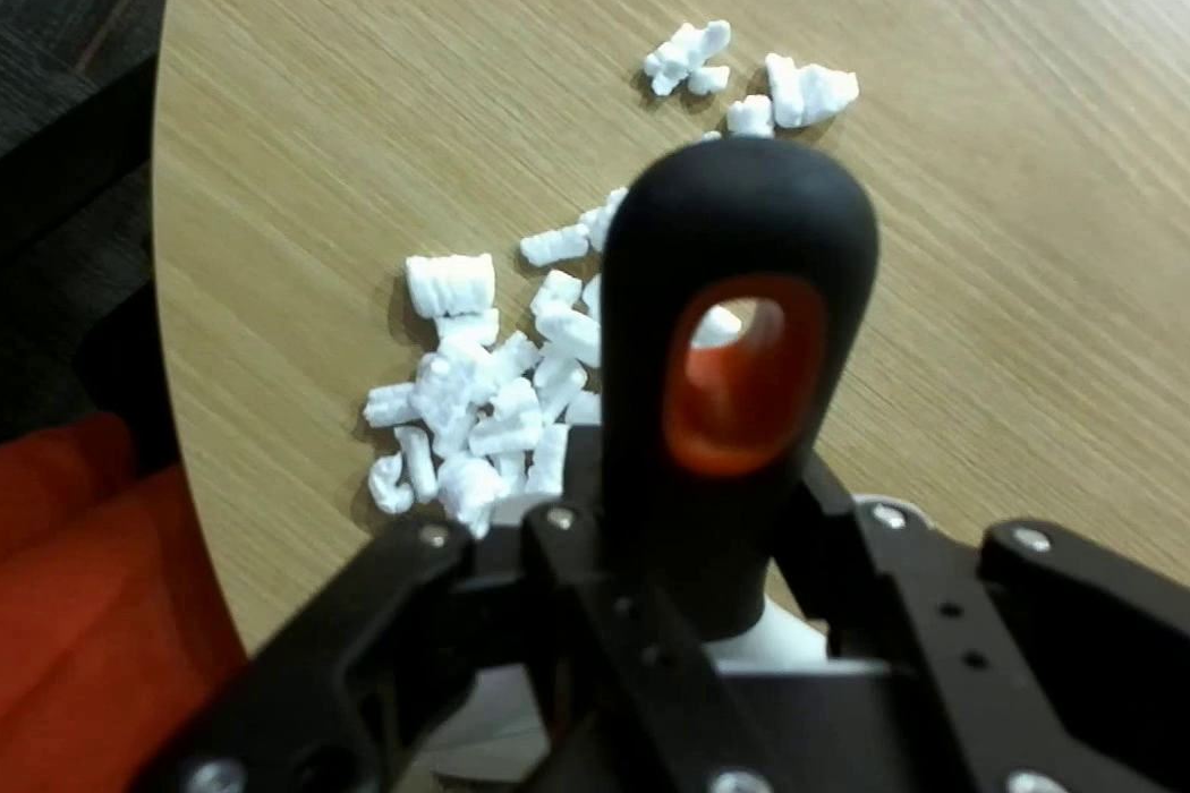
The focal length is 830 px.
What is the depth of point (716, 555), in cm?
13.9
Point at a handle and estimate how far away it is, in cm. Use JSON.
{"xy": [744, 222], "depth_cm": 10.0}
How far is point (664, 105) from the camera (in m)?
0.32
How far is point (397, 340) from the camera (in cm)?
32.1
